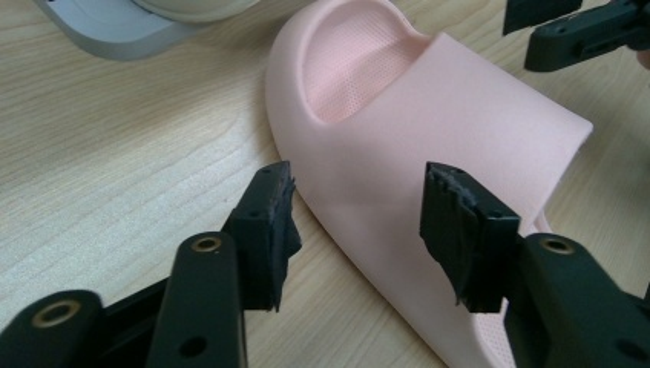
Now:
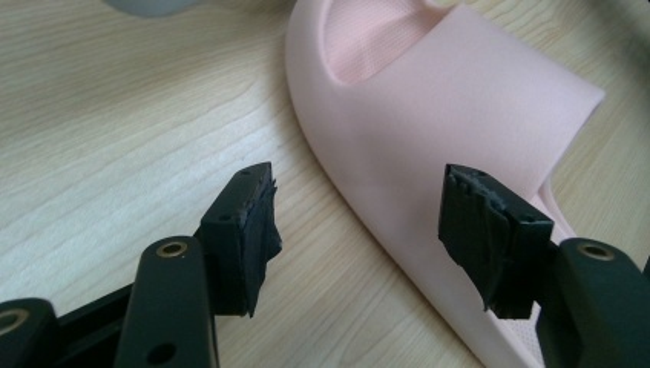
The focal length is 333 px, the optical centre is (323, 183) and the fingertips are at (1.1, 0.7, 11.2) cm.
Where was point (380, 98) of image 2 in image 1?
[363, 138]
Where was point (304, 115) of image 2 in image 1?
[286, 153]
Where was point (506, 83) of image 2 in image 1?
[490, 119]
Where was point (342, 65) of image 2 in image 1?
[323, 101]
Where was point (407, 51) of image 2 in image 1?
[391, 84]
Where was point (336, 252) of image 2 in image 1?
[325, 292]
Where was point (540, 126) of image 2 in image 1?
[526, 166]
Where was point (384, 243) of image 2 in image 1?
[371, 279]
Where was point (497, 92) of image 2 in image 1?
[481, 130]
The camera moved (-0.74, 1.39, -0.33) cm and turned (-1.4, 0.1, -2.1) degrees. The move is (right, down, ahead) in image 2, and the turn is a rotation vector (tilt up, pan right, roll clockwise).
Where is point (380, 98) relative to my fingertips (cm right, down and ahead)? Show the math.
In image 1: (363, 138)
Lens distortion: small
Without the rotation = (363, 138) rotated by (1.4, -0.1, 2.1) degrees = (364, 131)
Shift in y = 131 - 98 = 33 px
Pixels from centre = 131 - 183 = -52 px
Depth = (focal length * move down - pixels from centre * move ahead) / shift = (333 * 1.39 - (-52) * (-0.33)) / 33 = (462.87 - 17.16) / 33 = 445.71 / 33 = 13.5 cm
Right of the camera = (x - centre x) * depth / focal length = (380 - 323) * 13.5 / 333 = 2.3 cm
Down from the camera = (y - centre y) * depth / focal length = (98 - 183) * 13.5 / 333 = -3.4 cm
Offset = (right, down, depth) - fingertips = (2.3, -3.4, 13.5) - (1.1, 0.7, 11.2) = (1.2, -4.1, 2.3) cm
Between the fingers? no
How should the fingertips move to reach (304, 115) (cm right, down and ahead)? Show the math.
In image 1: (286, 153)
Lens distortion: small
Without the rotation = (286, 153) rotated by (1.4, -0.1, 2.1) degrees = (287, 143)
Shift in y = 143 - 115 = 28 px
Pixels from centre = 143 - 183 = -40 px
Depth = (focal length * move down - pixels from centre * move ahead) / shift = (333 * 1.39 - (-40) * (-0.33)) / 28 = (462.87 - 13.2) / 28 = 449.67 / 28 = 16.1 cm
Right of the camera = (x - centre x) * depth / focal length = (304 - 323) * 16.1 / 333 = -0.9 cm
Down from the camera = (y - centre y) * depth / focal length = (115 - 183) * 16.1 / 333 = -3.3 cm
Offset = (right, down, depth) - fingertips = (-0.9, -3.3, 16.1) - (1.1, 0.7, 11.2) = (-2.0, -4.0, 4.9) cm
Between the fingers? no
